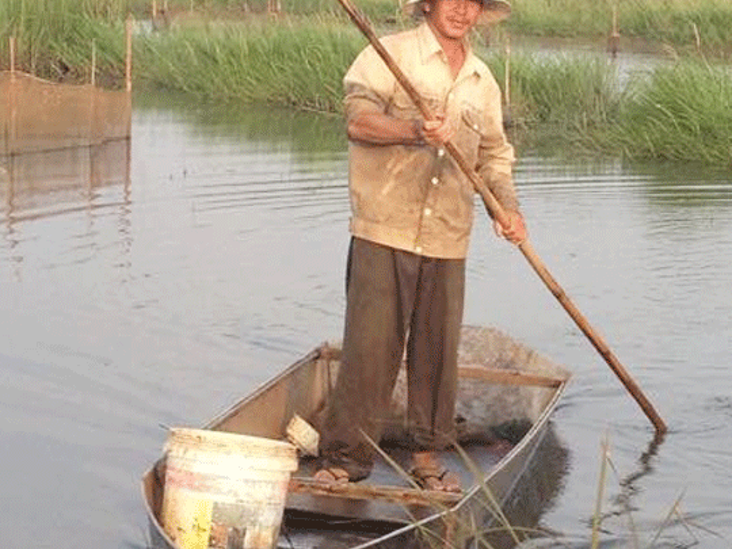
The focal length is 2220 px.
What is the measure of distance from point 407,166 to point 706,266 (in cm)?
560

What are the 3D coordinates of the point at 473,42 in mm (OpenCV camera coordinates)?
(1164, -2504, 23934)

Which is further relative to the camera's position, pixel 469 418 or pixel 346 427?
pixel 469 418

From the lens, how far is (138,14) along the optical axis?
31971mm

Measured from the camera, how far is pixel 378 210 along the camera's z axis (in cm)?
660

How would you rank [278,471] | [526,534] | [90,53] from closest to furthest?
[278,471], [526,534], [90,53]

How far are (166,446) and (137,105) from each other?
1468 centimetres

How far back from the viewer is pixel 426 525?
20.3 feet

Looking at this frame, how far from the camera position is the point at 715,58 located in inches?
971

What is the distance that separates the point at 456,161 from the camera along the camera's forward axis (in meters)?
6.40

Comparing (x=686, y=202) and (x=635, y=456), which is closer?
(x=635, y=456)

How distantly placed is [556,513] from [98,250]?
208 inches

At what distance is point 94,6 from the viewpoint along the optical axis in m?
20.4

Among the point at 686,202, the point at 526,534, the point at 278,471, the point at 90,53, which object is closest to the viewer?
the point at 278,471

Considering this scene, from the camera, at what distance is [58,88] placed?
1582 cm

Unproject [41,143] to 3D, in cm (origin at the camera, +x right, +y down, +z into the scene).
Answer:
(-232, -94, 1594)

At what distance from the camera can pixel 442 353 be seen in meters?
6.81

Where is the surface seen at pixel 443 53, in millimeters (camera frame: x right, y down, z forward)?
(230, -651, 6529)

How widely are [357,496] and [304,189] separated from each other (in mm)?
8374

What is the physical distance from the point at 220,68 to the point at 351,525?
46.5 feet

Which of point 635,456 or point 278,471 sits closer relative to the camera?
point 278,471

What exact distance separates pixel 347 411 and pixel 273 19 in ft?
54.4

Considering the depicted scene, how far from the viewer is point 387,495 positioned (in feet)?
21.1
